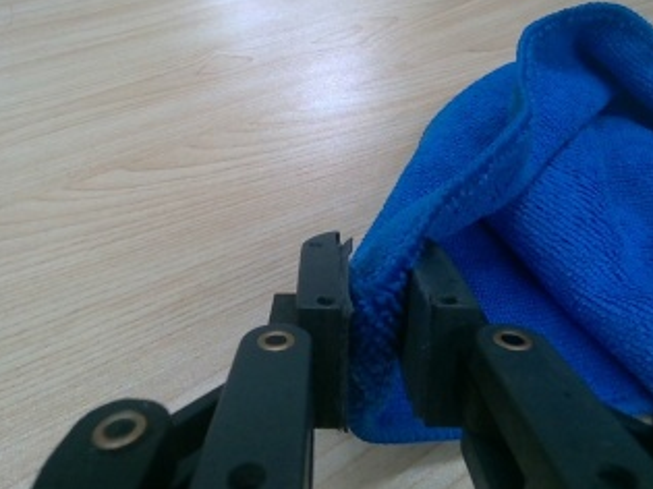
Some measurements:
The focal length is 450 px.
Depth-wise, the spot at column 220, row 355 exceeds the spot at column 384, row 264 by 0.051 m.
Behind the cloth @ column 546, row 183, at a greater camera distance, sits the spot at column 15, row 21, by 0.102 m.
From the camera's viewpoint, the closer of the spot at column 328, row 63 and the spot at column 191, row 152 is the spot at column 191, row 152.
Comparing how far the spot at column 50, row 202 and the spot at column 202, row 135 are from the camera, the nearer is the spot at column 50, row 202.
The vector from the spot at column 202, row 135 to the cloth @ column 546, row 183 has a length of 0.145 m.
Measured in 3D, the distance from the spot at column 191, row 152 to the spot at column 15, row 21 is 0.159 m.
